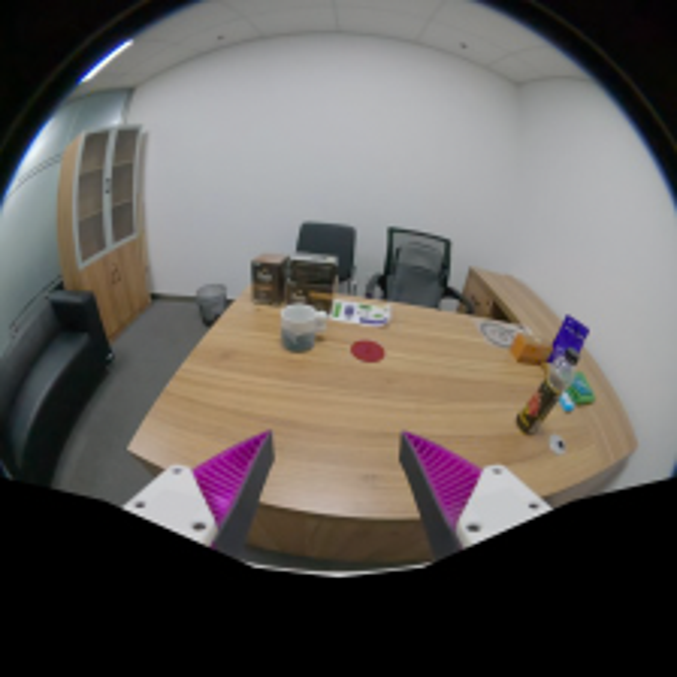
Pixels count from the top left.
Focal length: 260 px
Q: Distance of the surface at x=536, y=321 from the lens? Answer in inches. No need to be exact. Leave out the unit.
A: 41
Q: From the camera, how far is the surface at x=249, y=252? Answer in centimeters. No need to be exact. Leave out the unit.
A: 200
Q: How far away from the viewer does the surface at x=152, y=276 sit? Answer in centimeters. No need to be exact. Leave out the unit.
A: 214
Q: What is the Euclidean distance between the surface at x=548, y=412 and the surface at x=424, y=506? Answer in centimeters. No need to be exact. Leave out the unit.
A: 57
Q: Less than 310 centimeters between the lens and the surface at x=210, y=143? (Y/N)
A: Y
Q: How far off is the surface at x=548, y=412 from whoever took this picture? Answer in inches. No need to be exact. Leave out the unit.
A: 17
